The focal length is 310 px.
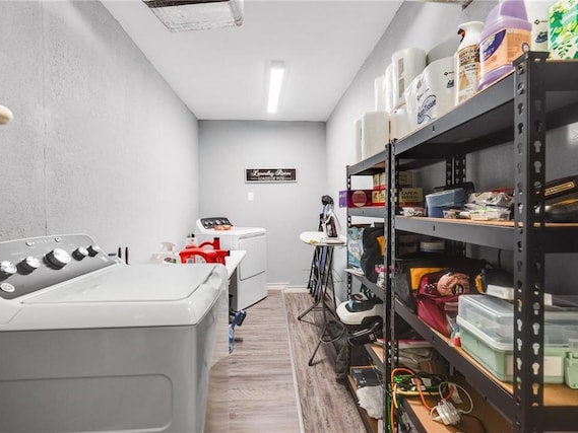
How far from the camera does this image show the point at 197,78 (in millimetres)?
3046

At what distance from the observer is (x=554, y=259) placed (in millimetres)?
1007

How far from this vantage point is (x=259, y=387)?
2.21 m

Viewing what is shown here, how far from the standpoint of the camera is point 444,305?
112 centimetres

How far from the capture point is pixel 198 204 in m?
4.52

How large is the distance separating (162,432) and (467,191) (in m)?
1.24

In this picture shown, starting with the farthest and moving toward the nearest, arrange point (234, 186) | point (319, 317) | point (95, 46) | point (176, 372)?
point (234, 186), point (319, 317), point (95, 46), point (176, 372)

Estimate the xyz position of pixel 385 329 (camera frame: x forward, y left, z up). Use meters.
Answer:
(1.45, -0.44, -0.52)

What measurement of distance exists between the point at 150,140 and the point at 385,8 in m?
2.08

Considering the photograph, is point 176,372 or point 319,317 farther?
point 319,317

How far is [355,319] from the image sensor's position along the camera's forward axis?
1.87 meters

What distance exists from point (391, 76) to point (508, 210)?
3.51 ft

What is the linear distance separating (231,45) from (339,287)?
2.68m

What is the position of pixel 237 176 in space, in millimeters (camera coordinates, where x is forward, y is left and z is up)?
(4575, 771, 586)

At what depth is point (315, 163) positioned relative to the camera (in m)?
4.67

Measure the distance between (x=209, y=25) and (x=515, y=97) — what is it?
157 centimetres

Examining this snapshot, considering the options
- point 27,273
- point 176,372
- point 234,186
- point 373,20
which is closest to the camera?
point 176,372

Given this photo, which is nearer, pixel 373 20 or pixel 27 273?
pixel 27 273

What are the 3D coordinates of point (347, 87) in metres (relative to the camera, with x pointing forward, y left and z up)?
(3.34, -0.62, 1.37)

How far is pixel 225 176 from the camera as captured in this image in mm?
4556

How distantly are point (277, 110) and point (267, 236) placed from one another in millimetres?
1786

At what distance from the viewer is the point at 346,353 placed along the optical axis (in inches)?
88.1

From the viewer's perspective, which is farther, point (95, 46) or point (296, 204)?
point (296, 204)
